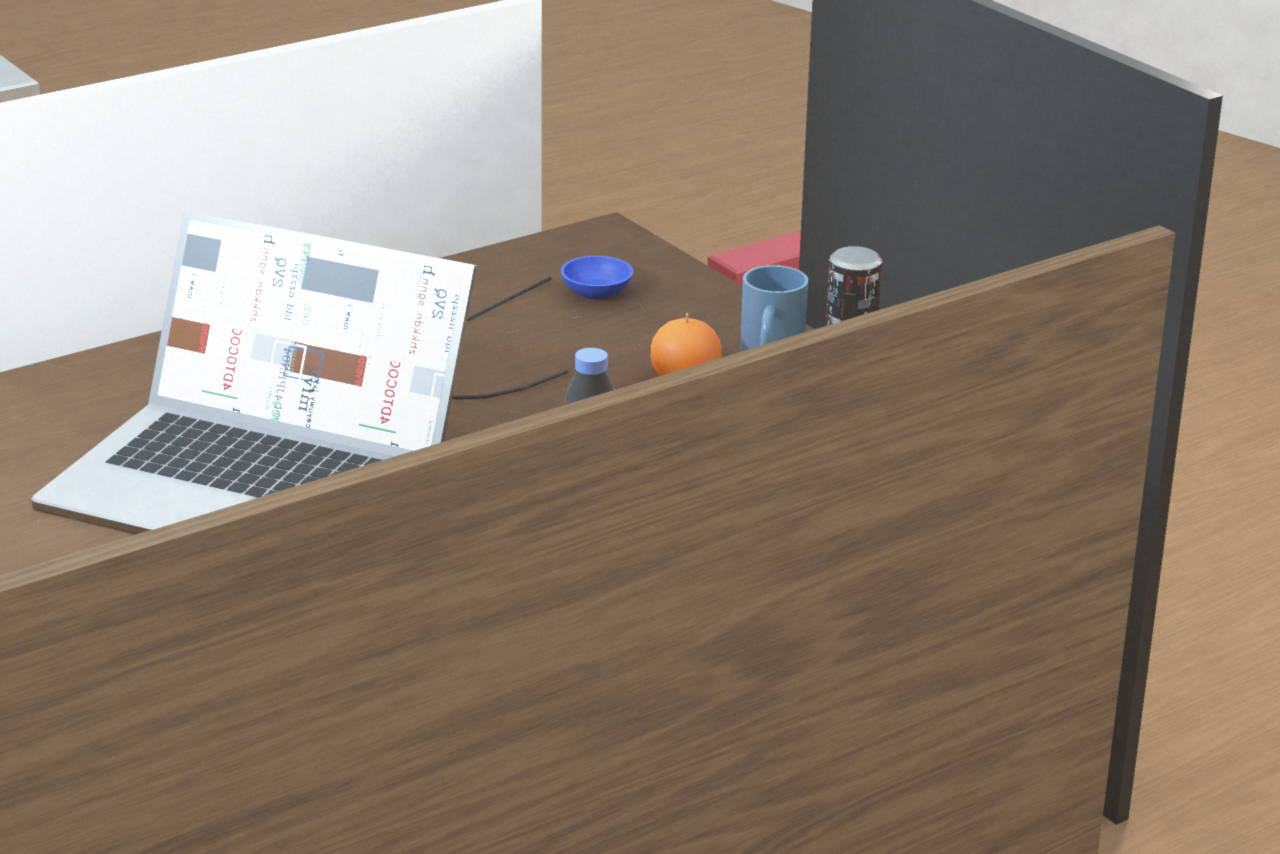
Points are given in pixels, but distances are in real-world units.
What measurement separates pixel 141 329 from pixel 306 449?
0.535 metres

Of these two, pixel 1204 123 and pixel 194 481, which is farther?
pixel 1204 123

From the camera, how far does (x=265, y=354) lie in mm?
2544

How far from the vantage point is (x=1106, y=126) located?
275.5 cm

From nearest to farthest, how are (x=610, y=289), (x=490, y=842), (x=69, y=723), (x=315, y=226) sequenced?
(x=69, y=723)
(x=490, y=842)
(x=610, y=289)
(x=315, y=226)

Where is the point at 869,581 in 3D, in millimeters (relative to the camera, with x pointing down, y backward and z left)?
(135, -2261, -200)

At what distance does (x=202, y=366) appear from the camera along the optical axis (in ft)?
8.420

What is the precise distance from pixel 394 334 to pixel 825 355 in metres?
0.546

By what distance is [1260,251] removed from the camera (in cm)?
452.0

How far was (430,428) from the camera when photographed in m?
2.484

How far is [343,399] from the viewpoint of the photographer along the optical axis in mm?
2515

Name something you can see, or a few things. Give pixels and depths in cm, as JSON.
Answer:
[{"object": "mug", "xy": [772, 305], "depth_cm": 263.3}]

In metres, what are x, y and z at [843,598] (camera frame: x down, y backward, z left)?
(0.149, -2.250, -0.177)

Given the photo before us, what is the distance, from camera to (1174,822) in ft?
10.020

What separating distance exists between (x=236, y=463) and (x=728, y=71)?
9.677ft

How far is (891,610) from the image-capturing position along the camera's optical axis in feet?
7.525

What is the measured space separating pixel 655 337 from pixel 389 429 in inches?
12.29

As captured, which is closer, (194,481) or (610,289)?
(194,481)
